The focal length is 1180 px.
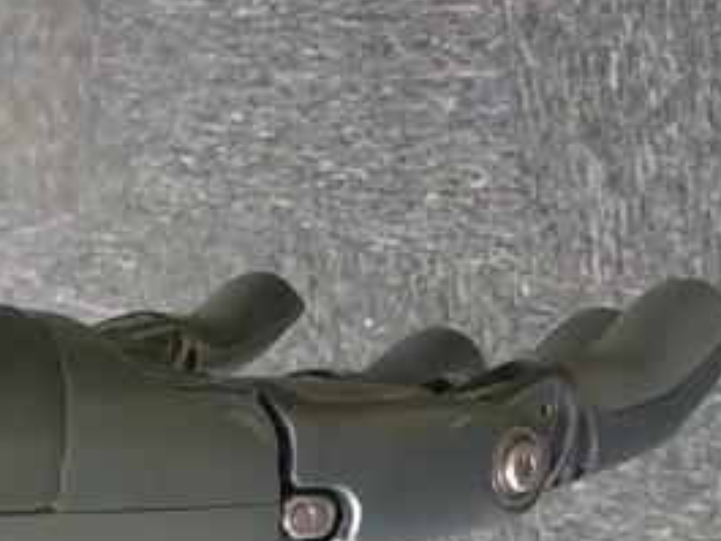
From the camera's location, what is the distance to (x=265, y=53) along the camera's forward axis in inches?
34.56

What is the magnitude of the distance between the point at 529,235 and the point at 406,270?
11.9cm

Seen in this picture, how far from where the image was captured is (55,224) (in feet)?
3.92

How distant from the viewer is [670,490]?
703 millimetres

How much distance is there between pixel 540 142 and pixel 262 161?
28.0 centimetres

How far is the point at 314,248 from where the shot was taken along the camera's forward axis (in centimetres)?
89.5

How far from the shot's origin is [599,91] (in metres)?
0.66

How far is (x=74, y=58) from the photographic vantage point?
1084 mm

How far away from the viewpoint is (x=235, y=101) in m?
0.92

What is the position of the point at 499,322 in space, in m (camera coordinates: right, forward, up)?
(0.092, 0.772, -0.034)

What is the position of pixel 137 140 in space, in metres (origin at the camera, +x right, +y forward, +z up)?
(-0.196, 1.043, 0.116)

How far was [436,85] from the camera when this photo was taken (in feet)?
2.48

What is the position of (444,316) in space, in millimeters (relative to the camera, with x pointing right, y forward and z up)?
(59, 809, -31)

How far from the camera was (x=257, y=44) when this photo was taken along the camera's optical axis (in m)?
0.88
